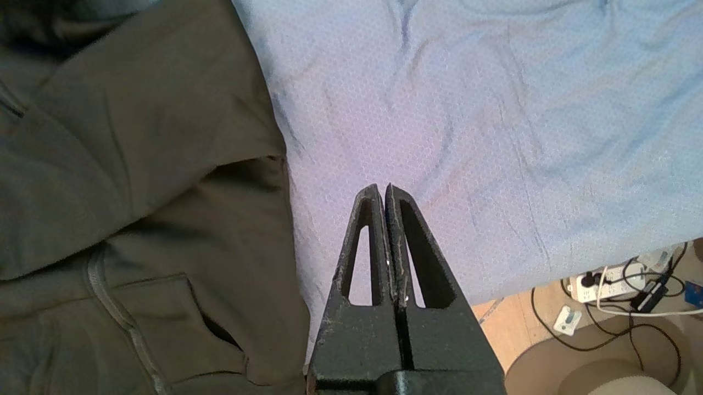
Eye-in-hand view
Input: Give me the range from the camera to point (643,160).
Output: That's 0.46m.
Input: Give me the range from the camera to point (606,167).
Output: That's 0.46m.
Input: Give me the range from the camera to point (68,283).
Output: That's 0.43m.
Input: From point (606,167), how far is point (643,160)?
Output: It comes to 0.05m.
